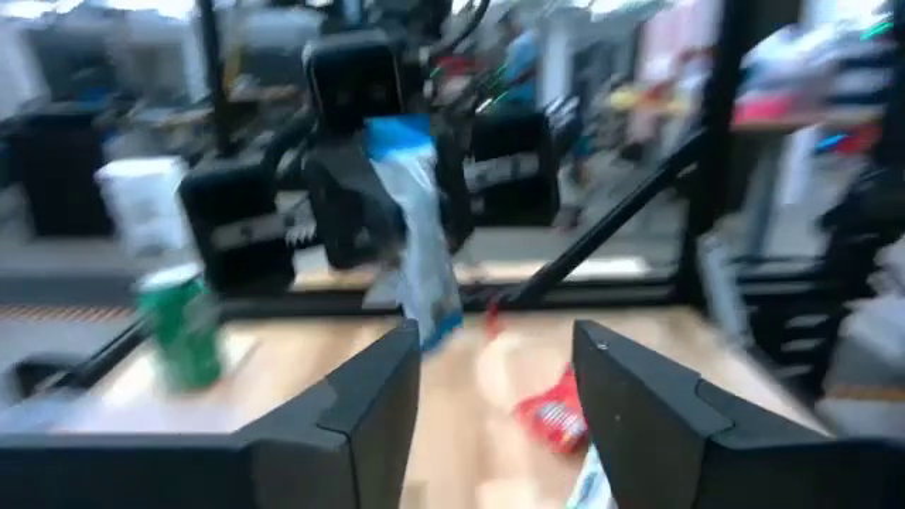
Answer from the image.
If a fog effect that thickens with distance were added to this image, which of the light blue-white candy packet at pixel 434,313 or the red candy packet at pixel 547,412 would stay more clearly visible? The light blue-white candy packet.
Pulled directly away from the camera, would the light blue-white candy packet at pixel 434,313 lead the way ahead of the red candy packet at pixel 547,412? No.
